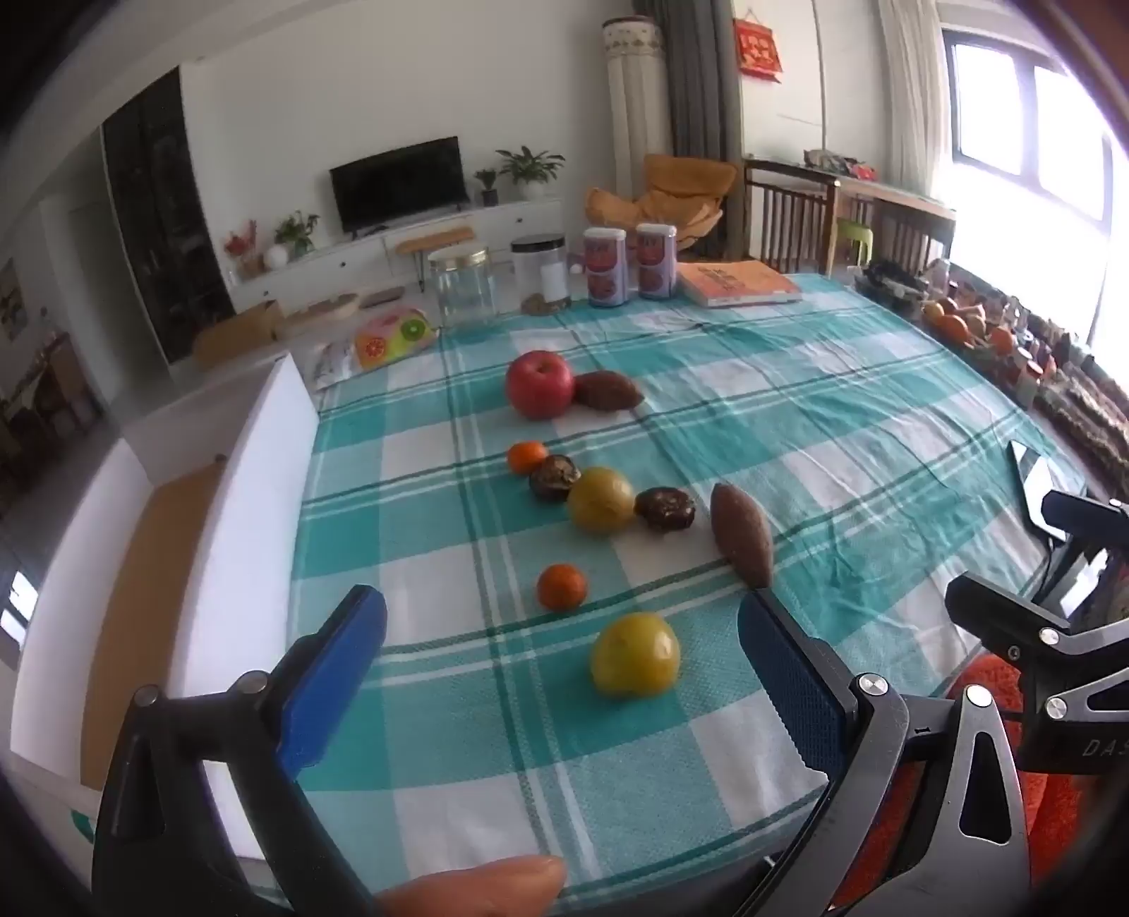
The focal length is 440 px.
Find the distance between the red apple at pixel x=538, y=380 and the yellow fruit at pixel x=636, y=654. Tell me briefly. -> About 0.266 m apart.
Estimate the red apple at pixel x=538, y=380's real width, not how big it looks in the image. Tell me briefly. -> roughly 0.065 m
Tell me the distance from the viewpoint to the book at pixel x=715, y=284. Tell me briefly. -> Somewhere near 0.631 m.
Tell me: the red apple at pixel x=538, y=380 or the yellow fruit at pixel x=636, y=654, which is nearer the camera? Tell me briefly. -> The yellow fruit, it seems.
